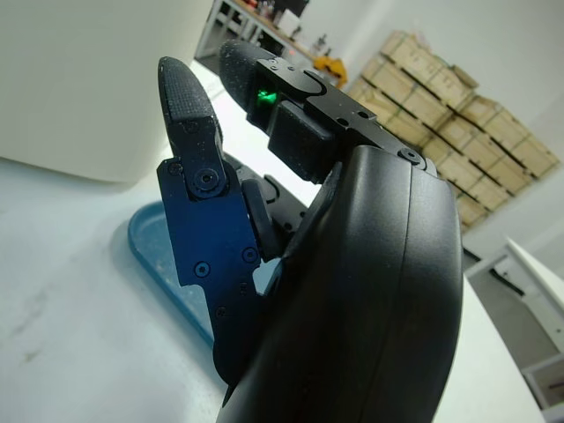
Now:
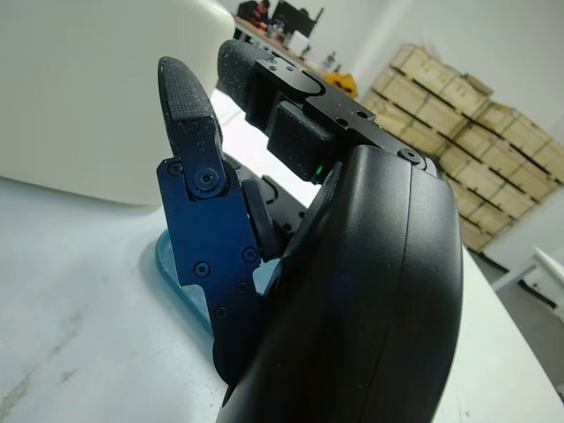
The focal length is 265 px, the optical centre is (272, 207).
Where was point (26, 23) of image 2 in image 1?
out of view
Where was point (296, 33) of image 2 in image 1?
[287, 11]
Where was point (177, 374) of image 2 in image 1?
[148, 356]
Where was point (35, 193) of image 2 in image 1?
out of view
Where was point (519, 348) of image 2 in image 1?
[487, 332]
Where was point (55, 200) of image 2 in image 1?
[18, 174]
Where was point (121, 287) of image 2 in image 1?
[90, 267]
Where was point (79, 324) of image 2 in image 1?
[44, 304]
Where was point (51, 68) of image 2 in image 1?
[12, 28]
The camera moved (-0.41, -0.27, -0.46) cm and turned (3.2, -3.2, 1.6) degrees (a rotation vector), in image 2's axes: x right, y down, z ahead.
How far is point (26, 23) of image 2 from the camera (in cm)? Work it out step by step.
In image 1: out of view, so can't triangulate
Estimated depth ≈ 12.9 cm
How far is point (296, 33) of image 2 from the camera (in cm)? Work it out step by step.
In image 1: (287, 11)
Lens distortion: small
With the camera's turn undone = (287, 11) rotated by (-3.2, 3.2, -1.6) degrees = (296, 32)
Parallax in y = 32 - 33 = -1 px, too small to triangulate
Estimated depth ≈ 342.2 cm
